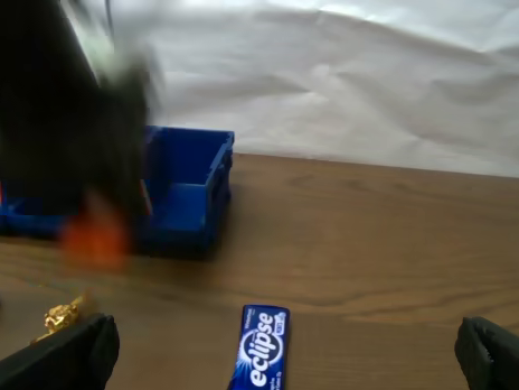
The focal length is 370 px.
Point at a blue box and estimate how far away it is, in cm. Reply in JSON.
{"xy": [256, 380], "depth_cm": 24.3}
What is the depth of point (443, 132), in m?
0.580
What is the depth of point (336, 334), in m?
0.308
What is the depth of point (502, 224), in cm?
48.7
